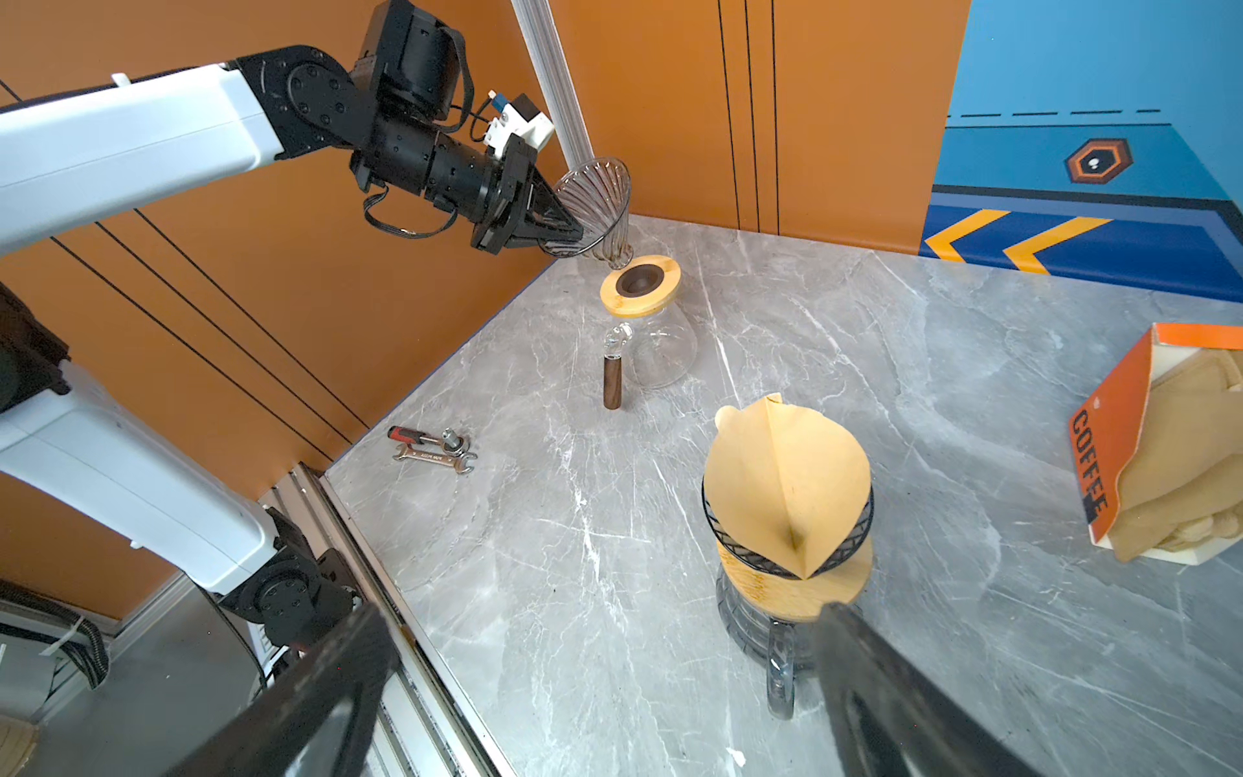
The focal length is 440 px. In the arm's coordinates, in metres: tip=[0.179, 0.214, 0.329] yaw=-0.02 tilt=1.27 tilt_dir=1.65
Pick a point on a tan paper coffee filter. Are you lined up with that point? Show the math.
Tan paper coffee filter: pixel (787, 476)
Spot straight below the gripper: (741, 775)
Error right in the picture ~ 0.071 m
Error up in the picture ~ 0.129 m
Picture right, in the arm's axes = (cos(yaw), sin(yaw)) = (cos(-0.02), sin(-0.02)) = (1.000, -0.020)
Picture up, in the arm's axes = (-sin(yaw), cos(yaw)) = (0.020, 1.000)
Move = error right * picture right + error up * picture up = 0.071 * (1.000, -0.020) + 0.129 * (0.020, 1.000) = (0.074, 0.128) m
Goal = tip + move = (0.179, 0.214) + (0.074, 0.128) = (0.253, 0.342) m
Distance to move = sqrt(0.074**2 + 0.128**2) = 0.148 m
Lined up (within 0.02 m)? 0.148 >= 0.02, so no
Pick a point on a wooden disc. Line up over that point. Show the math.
Wooden disc: pixel (792, 600)
Spot straight below the gripper: (741, 775)
Error right in the picture ~ 0.057 m
Error up in the picture ~ 0.069 m
Picture right, in the arm's axes = (cos(yaw), sin(yaw)) = (cos(-0.02), sin(-0.02)) = (1.000, -0.020)
Picture up, in the arm's axes = (-sin(yaw), cos(yaw)) = (0.020, 1.000)
Move = error right * picture right + error up * picture up = 0.057 * (1.000, -0.020) + 0.069 * (0.020, 1.000) = (0.058, 0.068) m
Goal = tip + move = (0.179, 0.214) + (0.058, 0.068) = (0.237, 0.282) m
Distance to move = sqrt(0.058**2 + 0.068**2) = 0.089 m
Lined up to begin with (within 0.02 m)? 0.089 >= 0.02, so no
